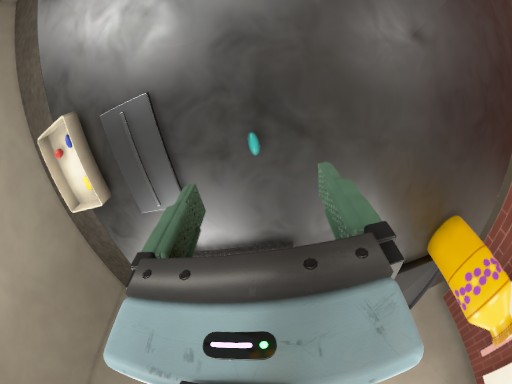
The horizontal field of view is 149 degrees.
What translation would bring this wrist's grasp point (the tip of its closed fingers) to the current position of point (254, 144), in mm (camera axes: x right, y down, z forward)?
(-3, -45, 42)

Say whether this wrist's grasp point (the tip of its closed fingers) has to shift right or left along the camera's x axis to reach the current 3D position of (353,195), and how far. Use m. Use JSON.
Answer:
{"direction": "right", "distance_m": 0.051}

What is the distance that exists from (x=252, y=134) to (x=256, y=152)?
0.064 feet

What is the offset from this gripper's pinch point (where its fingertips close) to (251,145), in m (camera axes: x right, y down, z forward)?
(-0.006, -0.045, 0.044)

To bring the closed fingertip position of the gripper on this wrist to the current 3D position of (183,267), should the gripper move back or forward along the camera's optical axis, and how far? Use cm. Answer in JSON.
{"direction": "back", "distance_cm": 8.8}

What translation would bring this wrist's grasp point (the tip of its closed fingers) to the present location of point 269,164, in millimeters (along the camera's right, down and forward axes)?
(14, -28, 66)

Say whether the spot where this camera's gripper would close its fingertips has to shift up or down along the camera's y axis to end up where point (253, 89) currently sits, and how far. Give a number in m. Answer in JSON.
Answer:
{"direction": "up", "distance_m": 0.098}

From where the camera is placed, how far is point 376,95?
0.171 metres

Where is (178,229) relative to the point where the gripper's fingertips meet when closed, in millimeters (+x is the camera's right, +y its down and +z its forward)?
(-47, 25, -46)

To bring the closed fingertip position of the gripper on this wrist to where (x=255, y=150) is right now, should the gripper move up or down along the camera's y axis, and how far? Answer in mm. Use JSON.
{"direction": "up", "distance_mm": 40}

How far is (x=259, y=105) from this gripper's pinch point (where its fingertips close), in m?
0.090

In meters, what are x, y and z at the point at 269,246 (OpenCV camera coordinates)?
(0.019, 0.078, 0.276)

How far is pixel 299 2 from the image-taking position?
0.125 meters

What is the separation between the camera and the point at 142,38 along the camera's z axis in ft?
0.459

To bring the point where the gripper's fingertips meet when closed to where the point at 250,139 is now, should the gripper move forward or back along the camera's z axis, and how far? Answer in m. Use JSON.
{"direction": "forward", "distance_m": 0.041}

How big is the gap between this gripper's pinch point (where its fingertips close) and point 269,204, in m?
0.097

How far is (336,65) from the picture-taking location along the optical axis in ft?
0.522

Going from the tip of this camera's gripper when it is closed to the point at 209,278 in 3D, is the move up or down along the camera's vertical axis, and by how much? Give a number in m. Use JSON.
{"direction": "down", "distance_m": 0.031}
